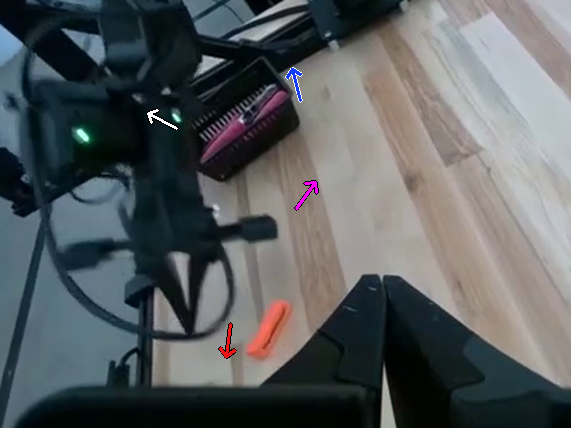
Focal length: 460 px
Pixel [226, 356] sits 461 millimetres from the camera.
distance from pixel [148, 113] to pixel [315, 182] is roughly 202 millimetres
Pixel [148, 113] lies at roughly 387 millimetres from the camera.
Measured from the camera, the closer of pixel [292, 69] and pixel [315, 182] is pixel [315, 182].
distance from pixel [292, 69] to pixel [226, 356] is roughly 406 millimetres
